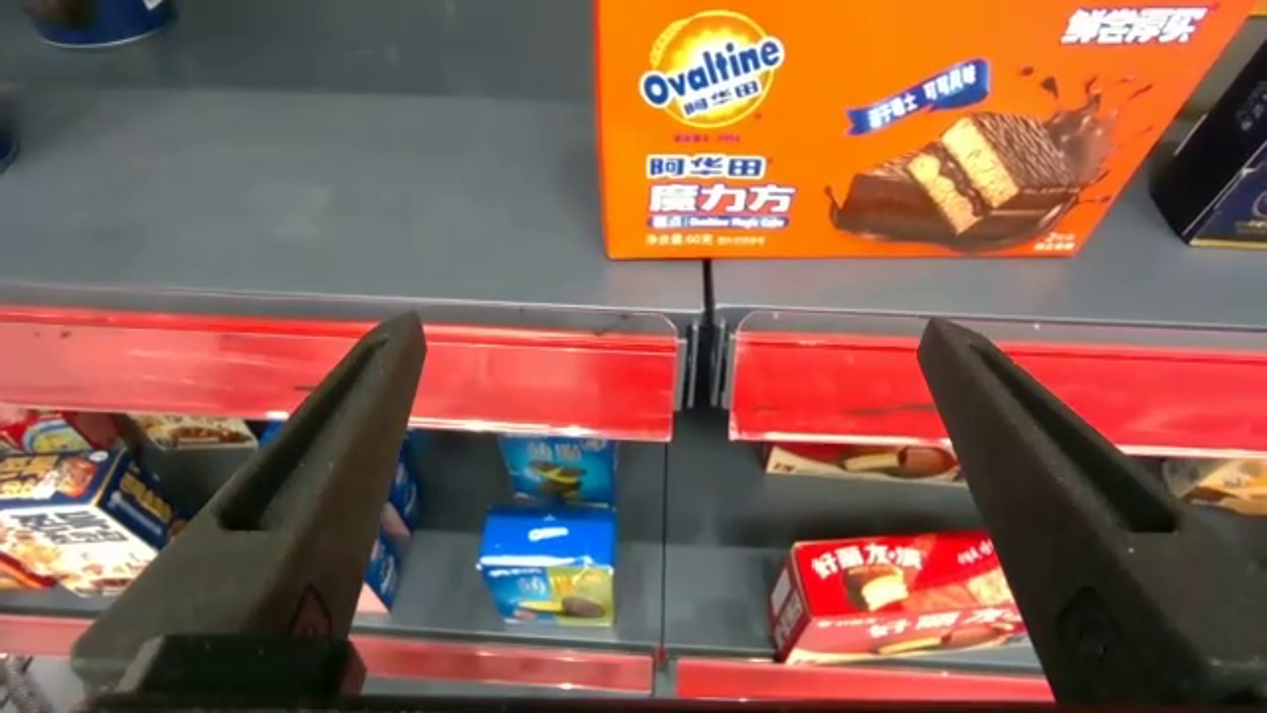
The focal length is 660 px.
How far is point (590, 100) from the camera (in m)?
0.309
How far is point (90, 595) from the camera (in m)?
0.566
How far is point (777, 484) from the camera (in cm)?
62.5
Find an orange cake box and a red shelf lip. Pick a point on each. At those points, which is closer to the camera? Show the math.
Orange cake box: pixel (899, 127), depth ≈ 19.9 cm
Red shelf lip: pixel (517, 379), depth ≈ 22.9 cm
Compare the depths: 19.9 < 22.9
Closer to the camera: orange cake box
